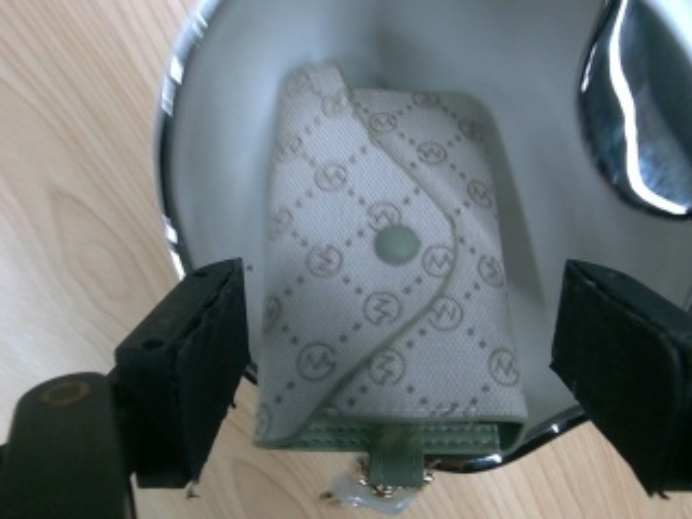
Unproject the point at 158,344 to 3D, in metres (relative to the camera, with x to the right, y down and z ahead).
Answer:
(-0.026, 0.012, 0.067)

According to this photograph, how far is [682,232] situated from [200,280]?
0.10 m

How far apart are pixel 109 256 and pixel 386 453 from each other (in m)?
0.13

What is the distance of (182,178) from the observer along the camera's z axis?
11.0 centimetres

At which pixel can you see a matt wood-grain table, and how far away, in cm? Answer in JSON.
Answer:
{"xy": [33, 217], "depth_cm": 17.2}

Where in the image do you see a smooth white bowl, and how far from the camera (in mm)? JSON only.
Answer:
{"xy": [228, 98], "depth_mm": 118}

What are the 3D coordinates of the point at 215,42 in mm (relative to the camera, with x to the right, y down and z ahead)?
(-28, -47, 101)

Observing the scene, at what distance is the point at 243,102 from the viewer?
12.3cm

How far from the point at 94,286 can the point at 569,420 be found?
0.17 metres

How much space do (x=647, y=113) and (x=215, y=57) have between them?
87mm

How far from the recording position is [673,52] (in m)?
0.07

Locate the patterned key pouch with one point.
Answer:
(390, 269)

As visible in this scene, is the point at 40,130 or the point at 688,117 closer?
the point at 688,117

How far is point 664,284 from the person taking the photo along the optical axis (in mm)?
97

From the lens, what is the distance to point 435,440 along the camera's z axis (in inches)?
4.00

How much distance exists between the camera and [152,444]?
6.8 cm

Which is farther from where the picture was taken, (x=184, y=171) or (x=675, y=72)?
(x=184, y=171)

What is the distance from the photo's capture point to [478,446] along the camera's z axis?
10.4 centimetres

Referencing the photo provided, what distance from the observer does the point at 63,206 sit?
0.569 ft

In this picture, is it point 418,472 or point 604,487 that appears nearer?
point 418,472
